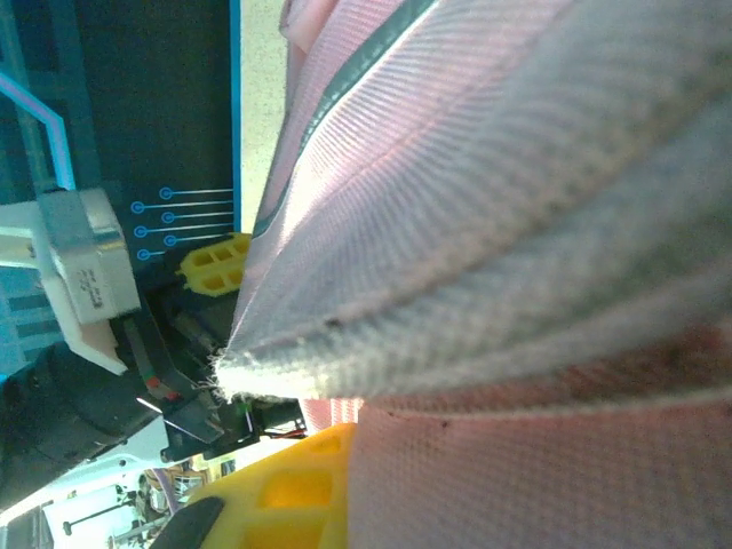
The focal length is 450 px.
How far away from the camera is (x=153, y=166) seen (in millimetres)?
619

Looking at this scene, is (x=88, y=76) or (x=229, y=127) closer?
(x=88, y=76)

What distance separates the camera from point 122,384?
214mm

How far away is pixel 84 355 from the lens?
0.623 feet

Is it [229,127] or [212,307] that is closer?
[212,307]

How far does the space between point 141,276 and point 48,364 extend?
0.062m

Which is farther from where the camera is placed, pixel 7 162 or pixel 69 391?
pixel 7 162

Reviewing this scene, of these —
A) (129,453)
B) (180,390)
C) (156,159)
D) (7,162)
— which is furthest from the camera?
(156,159)

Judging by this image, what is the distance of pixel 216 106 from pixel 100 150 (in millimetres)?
164

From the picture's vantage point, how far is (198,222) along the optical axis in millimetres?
687

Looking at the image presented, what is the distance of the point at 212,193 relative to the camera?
680 millimetres

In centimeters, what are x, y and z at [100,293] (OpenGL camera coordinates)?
(-10.3, -0.5, -17.1)

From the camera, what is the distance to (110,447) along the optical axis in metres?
0.235

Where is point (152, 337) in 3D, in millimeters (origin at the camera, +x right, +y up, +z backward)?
(-99, -27, -206)

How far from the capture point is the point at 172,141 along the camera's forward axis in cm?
61.8

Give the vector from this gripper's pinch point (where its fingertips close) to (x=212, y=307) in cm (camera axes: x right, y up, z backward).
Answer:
(-7.6, 2.1, -12.1)

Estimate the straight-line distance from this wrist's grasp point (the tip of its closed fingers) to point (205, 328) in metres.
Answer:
0.145

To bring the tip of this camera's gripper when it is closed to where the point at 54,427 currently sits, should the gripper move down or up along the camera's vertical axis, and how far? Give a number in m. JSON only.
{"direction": "down", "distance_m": 0.037}

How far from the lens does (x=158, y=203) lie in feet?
2.109

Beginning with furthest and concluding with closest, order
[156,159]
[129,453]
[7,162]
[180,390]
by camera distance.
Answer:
[156,159] > [7,162] > [129,453] > [180,390]

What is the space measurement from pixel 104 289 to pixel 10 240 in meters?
0.039

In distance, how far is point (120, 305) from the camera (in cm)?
17.9

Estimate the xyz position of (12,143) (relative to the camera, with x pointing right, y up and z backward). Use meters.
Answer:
(-0.422, 0.161, -0.525)

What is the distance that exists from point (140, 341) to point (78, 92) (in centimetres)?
48.8

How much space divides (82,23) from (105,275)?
0.510 m

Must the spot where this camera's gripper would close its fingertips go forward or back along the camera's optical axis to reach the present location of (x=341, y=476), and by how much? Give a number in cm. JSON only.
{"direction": "back", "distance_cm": 2.4}

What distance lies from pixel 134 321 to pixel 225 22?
0.537 meters
